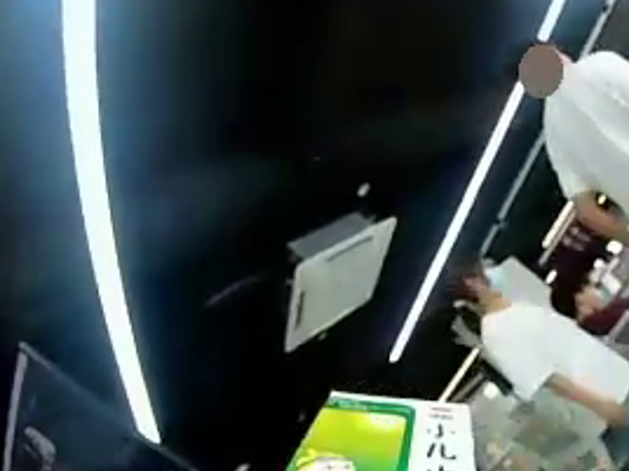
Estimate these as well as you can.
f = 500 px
Q1. Can you tell how far point (x=540, y=437) is from the camera in m?
A1. roughly 2.49 m

Q2. Compare point (x=69, y=240) with point (x=174, y=207): which one is closer to the camera?
A2. point (x=69, y=240)

Q3. is point (x=200, y=336) further away than 5.8 m from cam
A3. no

Q4. For the log: distance between point (x=540, y=437) and point (x=442, y=55) in m?
A4. roughly 2.60 m

